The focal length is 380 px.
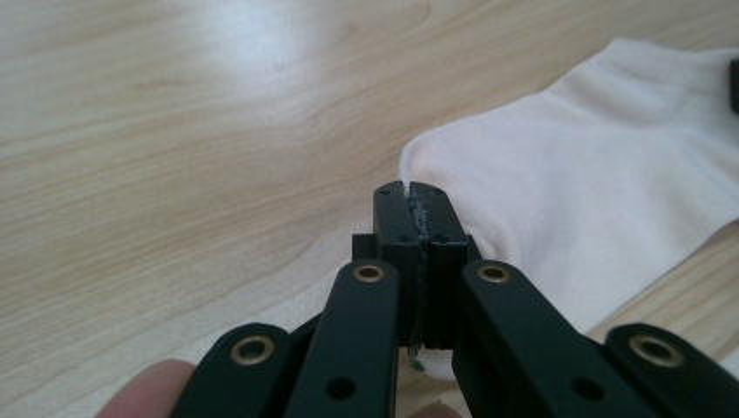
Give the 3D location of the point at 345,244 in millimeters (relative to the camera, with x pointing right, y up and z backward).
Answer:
(-8, -11, -121)

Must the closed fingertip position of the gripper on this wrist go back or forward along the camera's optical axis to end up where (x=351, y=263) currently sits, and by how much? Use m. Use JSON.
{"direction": "back", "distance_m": 0.035}

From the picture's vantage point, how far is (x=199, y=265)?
11.5 cm

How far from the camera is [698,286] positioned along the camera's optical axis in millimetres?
122

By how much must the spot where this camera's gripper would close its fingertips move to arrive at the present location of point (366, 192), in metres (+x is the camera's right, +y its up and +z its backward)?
(-0.011, 0.013, -0.018)

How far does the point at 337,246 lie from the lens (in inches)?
4.76

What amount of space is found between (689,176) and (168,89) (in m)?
0.197

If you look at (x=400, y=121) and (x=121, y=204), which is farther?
(x=400, y=121)

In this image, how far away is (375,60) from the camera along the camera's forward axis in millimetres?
167

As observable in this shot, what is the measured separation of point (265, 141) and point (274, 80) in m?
0.033

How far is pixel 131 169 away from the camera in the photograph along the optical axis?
0.130 metres

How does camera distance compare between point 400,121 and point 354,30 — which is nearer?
point 400,121

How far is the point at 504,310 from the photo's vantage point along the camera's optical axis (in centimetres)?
6.4

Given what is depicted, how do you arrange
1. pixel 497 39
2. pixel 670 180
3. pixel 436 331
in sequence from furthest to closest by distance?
1. pixel 497 39
2. pixel 670 180
3. pixel 436 331

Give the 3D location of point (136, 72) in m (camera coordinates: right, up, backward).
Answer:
(-0.096, 0.056, -0.154)

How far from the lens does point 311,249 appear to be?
120mm

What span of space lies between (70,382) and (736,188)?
212mm

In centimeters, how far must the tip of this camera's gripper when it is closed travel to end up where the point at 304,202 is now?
3.6

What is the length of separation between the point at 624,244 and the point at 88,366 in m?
0.156

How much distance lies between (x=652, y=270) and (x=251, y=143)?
0.463ft

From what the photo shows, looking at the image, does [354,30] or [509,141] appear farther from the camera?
[354,30]

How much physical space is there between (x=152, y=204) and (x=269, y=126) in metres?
0.049

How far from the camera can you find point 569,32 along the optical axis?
0.187 meters

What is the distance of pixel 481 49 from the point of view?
0.176m

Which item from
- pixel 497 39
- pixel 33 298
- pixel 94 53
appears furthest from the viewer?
pixel 497 39

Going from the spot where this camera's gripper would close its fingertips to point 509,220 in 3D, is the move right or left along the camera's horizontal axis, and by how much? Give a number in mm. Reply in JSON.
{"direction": "right", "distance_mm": 31}

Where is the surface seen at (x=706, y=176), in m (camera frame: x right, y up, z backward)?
(0.118, 0.011, -0.132)
